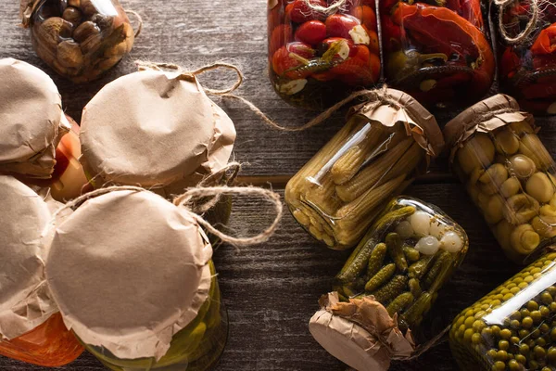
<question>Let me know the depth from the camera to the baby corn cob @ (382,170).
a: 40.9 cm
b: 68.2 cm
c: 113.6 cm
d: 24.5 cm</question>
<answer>b</answer>
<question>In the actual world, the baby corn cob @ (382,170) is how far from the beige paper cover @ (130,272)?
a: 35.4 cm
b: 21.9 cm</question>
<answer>b</answer>
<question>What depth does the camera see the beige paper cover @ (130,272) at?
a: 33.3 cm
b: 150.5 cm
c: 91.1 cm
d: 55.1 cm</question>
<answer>d</answer>
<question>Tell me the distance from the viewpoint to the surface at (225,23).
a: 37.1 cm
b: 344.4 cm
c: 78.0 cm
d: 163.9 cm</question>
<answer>c</answer>
